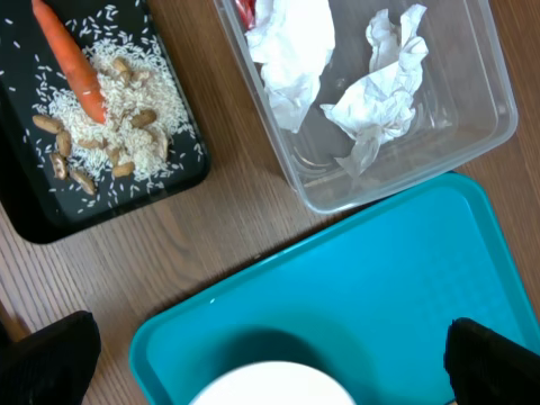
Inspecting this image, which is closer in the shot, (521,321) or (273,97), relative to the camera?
(273,97)

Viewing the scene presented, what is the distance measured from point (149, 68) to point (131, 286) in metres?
0.217

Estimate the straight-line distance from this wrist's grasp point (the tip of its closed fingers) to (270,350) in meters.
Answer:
0.326

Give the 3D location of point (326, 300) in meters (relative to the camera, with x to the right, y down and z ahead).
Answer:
(0.062, 0.107, 0.396)

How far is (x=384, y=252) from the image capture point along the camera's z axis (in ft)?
1.297

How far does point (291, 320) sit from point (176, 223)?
0.161 metres

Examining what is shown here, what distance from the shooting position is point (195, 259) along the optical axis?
37.9cm

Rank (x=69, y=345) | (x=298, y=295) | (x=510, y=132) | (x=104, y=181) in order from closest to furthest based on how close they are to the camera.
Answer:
(x=69, y=345) < (x=510, y=132) < (x=104, y=181) < (x=298, y=295)

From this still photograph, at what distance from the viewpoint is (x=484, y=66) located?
29.2 centimetres

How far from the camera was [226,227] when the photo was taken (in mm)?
378

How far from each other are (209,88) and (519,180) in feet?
1.152

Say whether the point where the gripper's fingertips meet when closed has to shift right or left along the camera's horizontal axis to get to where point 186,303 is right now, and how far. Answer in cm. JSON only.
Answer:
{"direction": "left", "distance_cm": 8.5}

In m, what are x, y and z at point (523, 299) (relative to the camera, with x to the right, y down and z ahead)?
(0.286, 0.110, 0.404)

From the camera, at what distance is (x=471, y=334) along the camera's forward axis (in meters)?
0.084

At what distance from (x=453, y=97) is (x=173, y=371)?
39.8cm

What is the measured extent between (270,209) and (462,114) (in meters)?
0.206

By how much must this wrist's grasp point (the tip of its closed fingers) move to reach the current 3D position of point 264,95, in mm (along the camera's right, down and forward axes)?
(-4, -117, 188)

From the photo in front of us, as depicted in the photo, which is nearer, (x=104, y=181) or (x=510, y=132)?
(x=510, y=132)

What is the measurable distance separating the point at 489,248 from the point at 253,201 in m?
0.269

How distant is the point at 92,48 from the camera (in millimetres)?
340

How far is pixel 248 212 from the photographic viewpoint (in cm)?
37.8

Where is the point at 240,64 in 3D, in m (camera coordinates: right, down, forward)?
(-0.029, -0.135, 0.358)

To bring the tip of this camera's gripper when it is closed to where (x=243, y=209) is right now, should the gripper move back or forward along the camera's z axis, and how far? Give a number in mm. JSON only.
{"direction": "forward", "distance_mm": 283}

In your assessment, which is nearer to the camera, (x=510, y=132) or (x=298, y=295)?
(x=510, y=132)

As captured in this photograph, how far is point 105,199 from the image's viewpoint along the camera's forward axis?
1.187 feet

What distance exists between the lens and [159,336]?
38.4 cm

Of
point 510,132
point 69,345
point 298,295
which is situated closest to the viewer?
point 69,345
